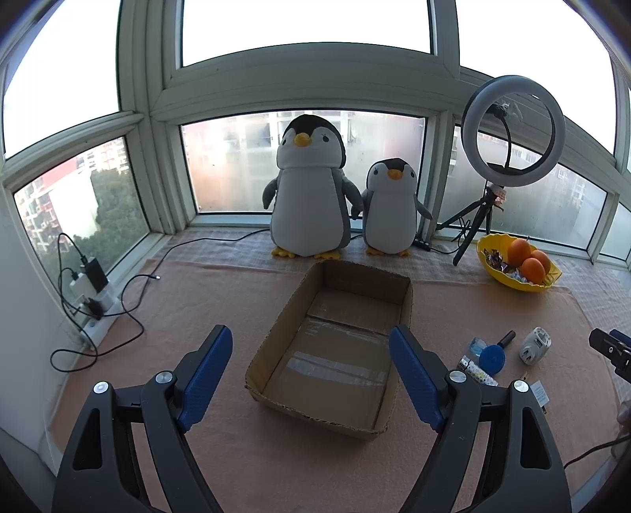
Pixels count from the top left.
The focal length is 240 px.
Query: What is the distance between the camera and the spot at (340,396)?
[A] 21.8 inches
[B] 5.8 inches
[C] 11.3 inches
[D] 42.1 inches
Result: [C]
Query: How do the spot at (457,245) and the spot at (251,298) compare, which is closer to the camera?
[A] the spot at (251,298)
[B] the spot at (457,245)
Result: [A]
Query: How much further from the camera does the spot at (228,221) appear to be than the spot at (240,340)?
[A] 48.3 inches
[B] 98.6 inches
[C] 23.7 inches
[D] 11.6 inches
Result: [D]
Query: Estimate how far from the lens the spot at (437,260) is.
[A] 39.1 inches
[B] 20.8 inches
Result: [B]
